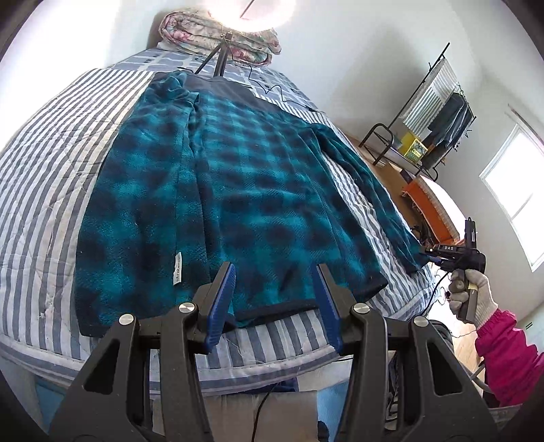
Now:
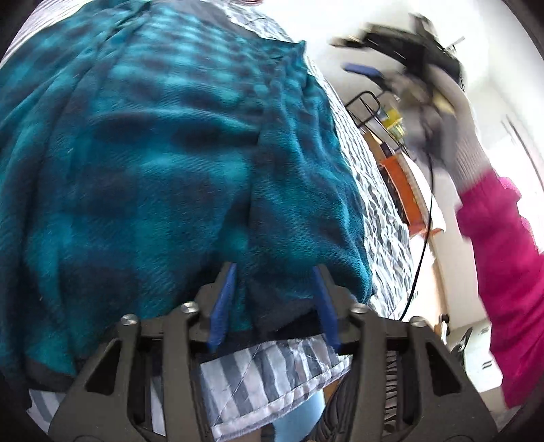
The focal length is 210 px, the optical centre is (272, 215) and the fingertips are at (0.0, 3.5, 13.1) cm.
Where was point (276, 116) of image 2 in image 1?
[310, 185]
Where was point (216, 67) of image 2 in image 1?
[264, 152]
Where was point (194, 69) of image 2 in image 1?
[253, 157]
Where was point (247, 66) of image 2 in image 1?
[283, 146]
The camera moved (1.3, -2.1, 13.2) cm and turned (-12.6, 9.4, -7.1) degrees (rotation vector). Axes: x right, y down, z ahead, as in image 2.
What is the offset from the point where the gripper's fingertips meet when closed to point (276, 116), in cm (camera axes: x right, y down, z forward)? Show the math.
In image 1: (310, 185)
Lens distortion: too large to triangulate
Depth ≈ 18.8 cm
Right of the camera ≈ 0.3 cm
Down from the camera ≈ -9.7 cm
From the fingertips = (right, down, depth) - fingertips = (0.3, -9.7, 18.8) - (0.0, 3.5, 13.1) = (0.3, -13.2, 5.7) cm
If I closed now, would that point be between the fingertips? no
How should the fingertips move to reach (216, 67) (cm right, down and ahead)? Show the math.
In image 1: (264, 152)
Lens distortion: too large to triangulate
Depth ≈ 19.2 cm
Right of the camera ≈ -6.5 cm
Down from the camera ≈ -17.1 cm
From the fingertips = (right, down, depth) - fingertips = (-6.5, -17.1, 19.2) - (0.0, 3.5, 13.1) = (-6.5, -20.6, 6.1) cm
If I closed now, would that point be between the fingertips? no
